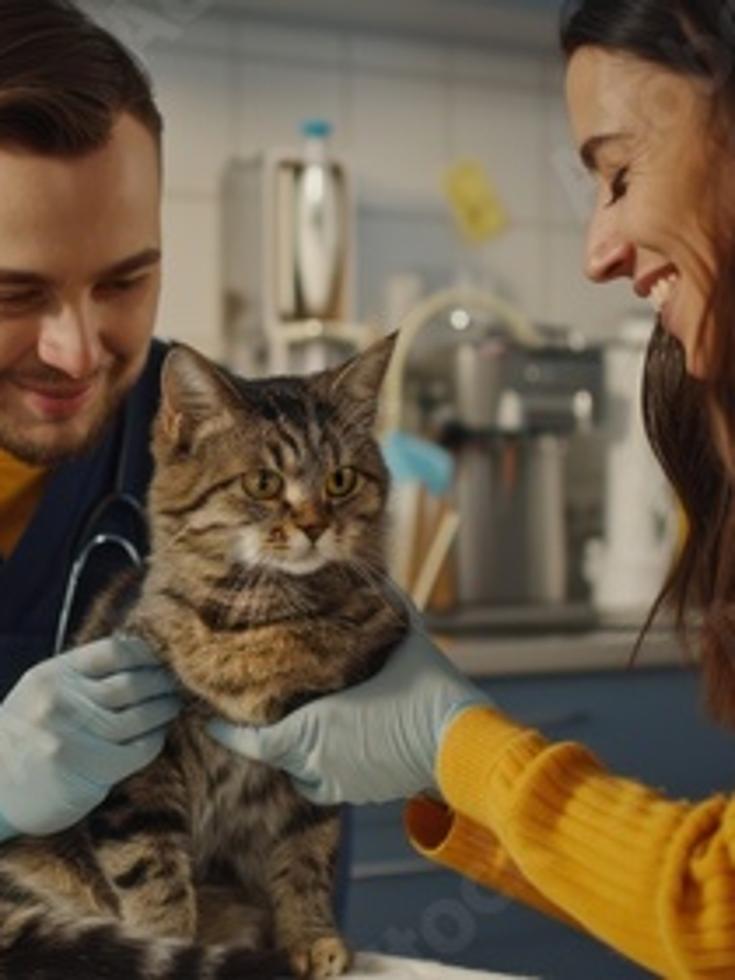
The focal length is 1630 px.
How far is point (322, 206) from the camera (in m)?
2.590
